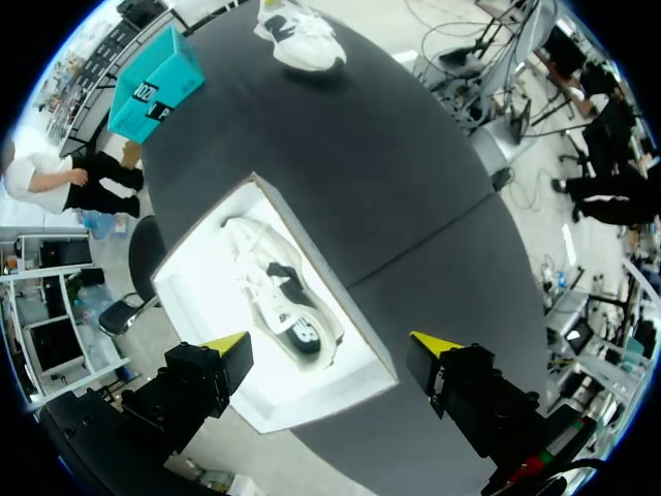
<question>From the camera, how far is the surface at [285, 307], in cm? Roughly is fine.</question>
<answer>Roughly 29 centimetres.</answer>
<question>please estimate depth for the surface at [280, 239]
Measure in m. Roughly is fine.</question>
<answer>Somewhere near 0.36 metres.</answer>
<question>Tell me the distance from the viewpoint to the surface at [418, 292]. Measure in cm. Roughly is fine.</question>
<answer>That's 37 centimetres.</answer>
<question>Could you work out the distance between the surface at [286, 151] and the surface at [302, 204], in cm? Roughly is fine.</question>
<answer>Estimated: 11 centimetres.</answer>
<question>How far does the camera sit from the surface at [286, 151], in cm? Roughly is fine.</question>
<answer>Around 38 centimetres.</answer>
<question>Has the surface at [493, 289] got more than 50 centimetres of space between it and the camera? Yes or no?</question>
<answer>no</answer>
